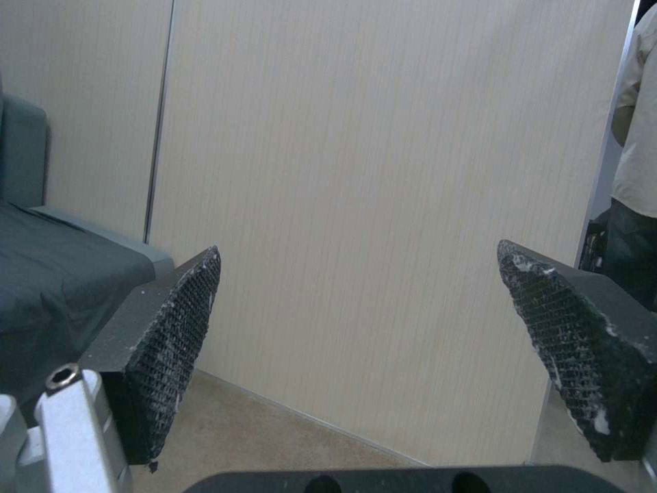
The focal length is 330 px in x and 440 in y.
Operator: Please report the distance between the lens and point (287, 287).
Robot: 106.5cm from the camera.
Operator: Identify whichever of point (70, 283) and point (106, 119) lies farther from the camera.
Robot: Point (106, 119) sits farther back.
Operator: Tell me the distance from the viewpoint to point (99, 52).
Robot: 110.5cm, roughly.
Operator: Answer this for the image: point (258, 408) closer to the camera than point (35, 331)?
Robot: No
Operator: distance from camera to point (566, 40)?
Robot: 85.3cm or so.
Operator: how far point (70, 283) from point (287, 287)
Robot: I get 55.4cm.
